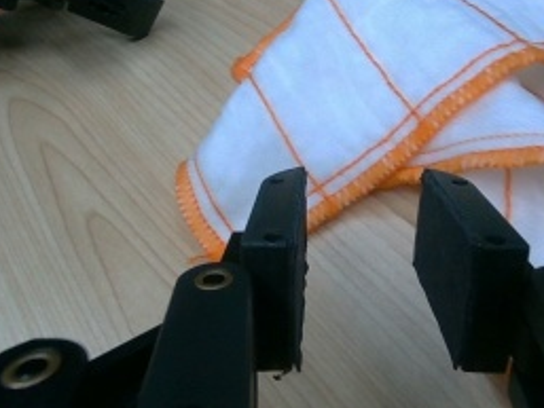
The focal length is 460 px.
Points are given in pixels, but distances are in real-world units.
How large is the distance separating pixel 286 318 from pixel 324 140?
10.5 cm

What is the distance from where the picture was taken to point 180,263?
0.17 meters

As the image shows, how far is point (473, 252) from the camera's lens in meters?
0.07

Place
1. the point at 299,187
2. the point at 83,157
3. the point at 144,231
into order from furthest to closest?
1. the point at 83,157
2. the point at 144,231
3. the point at 299,187

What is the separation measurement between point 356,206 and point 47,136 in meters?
0.14

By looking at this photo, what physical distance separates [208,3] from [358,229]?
0.17 metres

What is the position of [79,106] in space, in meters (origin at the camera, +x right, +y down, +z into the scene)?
(-0.090, -0.046, 0.224)

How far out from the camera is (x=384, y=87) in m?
0.17

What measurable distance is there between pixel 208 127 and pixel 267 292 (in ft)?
0.47

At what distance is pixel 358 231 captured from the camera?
0.17 m

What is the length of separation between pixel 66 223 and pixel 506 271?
163mm

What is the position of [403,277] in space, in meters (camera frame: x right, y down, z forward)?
(0.045, 0.025, 0.153)

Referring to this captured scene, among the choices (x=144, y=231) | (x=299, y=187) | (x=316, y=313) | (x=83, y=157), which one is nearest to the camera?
(x=299, y=187)

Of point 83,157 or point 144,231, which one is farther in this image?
point 83,157

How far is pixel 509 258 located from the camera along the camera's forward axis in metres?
0.07

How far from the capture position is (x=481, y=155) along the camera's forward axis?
0.455 ft

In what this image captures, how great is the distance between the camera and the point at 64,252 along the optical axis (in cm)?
17.8

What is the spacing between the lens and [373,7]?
7.03 inches

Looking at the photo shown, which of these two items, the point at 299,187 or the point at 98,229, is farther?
the point at 98,229

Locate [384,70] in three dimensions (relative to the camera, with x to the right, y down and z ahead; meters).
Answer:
(0.042, -0.050, 0.168)

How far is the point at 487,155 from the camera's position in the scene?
0.450 feet

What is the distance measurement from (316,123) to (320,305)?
6.7cm

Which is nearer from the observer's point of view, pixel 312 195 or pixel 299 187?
pixel 299 187
